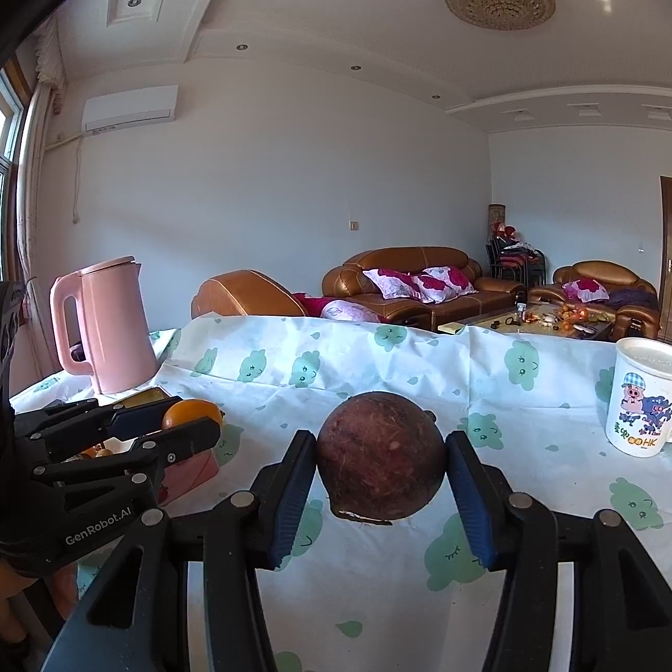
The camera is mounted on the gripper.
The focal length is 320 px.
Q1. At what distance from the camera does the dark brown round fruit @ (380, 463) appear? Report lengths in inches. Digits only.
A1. 3.8

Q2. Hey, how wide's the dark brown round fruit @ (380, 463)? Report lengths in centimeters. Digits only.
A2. 4.5

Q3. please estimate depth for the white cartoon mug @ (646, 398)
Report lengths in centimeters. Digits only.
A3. 20.5

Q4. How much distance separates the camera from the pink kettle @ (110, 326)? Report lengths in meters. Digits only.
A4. 0.373

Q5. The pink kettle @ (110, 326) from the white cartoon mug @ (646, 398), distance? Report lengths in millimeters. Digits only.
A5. 694

